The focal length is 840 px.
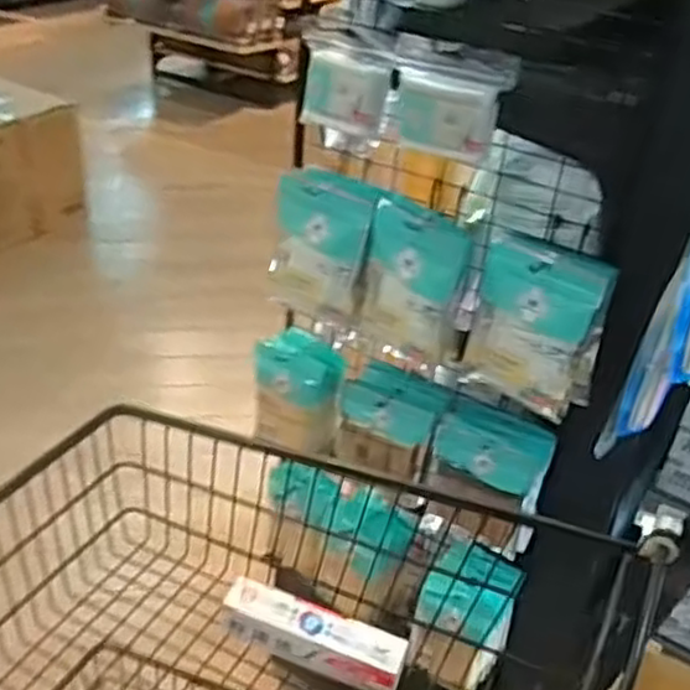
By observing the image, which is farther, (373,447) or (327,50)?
(373,447)

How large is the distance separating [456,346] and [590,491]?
252 millimetres

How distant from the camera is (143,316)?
9.252ft

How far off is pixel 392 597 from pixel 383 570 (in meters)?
0.058

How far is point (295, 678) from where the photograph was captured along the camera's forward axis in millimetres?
815

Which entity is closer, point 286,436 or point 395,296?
point 395,296

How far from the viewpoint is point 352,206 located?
0.985 m

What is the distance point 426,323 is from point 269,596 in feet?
1.130

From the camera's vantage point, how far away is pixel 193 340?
283.7 cm

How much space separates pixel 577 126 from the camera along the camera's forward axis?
93.8 cm

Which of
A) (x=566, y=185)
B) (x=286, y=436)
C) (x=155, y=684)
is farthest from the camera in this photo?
(x=286, y=436)

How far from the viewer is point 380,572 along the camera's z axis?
1.386 metres

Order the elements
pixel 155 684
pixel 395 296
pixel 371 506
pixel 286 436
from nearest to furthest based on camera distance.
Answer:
pixel 155 684, pixel 395 296, pixel 286 436, pixel 371 506

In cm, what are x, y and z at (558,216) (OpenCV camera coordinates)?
(23.1, -13.9, 92.1)

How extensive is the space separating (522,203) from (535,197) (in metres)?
0.023

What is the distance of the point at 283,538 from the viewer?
1.413 meters

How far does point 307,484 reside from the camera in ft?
4.397

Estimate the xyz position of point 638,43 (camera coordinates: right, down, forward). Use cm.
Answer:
(27.7, -28.4, 81.1)

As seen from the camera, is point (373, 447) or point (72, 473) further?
point (373, 447)

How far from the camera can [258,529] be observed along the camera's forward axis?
4.663ft

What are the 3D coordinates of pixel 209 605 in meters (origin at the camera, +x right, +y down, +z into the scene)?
(-0.142, 0.273, 0.874)

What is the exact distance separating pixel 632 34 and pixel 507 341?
326mm
